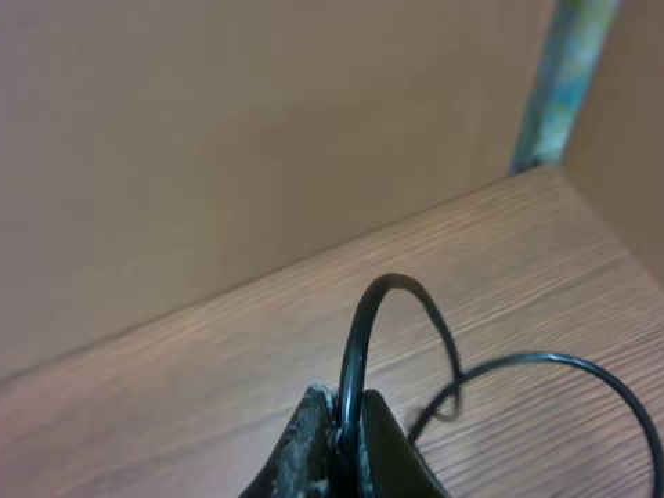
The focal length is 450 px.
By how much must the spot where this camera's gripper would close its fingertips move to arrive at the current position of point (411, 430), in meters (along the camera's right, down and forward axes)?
(0.077, 0.153, 0.363)

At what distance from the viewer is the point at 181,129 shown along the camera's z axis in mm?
381

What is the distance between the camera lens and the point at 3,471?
1.678ft

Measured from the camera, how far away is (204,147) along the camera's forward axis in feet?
1.322

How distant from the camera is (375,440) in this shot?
69 millimetres

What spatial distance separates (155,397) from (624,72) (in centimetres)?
60.9

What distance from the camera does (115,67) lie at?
0.326m

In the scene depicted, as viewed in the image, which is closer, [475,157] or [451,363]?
[451,363]

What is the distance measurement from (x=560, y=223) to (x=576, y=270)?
6.9 centimetres

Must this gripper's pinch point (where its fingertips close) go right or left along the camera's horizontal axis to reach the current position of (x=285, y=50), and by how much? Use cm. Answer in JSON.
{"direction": "left", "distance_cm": 4.2}

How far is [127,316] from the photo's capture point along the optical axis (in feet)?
1.789

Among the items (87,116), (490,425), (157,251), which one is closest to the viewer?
(87,116)

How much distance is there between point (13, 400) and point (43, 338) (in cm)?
10.4

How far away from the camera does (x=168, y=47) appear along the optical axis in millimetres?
328

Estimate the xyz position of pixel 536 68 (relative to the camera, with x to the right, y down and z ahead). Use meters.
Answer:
(0.218, -0.193, 0.466)

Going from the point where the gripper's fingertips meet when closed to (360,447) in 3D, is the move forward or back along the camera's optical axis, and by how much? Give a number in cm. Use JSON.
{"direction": "back", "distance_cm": 2.3}

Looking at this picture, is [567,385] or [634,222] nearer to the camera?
[567,385]

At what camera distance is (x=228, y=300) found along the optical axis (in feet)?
1.894

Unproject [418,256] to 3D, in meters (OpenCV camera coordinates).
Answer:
(0.110, 0.010, 0.564)

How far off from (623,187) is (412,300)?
0.271 metres

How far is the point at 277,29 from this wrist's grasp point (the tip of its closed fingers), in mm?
323

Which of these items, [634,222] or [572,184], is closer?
[634,222]

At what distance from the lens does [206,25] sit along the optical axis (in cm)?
32.4

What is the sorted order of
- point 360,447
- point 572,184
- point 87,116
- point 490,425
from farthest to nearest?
point 572,184
point 490,425
point 87,116
point 360,447

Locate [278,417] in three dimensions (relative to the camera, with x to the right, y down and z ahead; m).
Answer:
(-0.057, 0.182, 0.489)

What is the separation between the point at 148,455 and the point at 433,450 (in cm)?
30.3
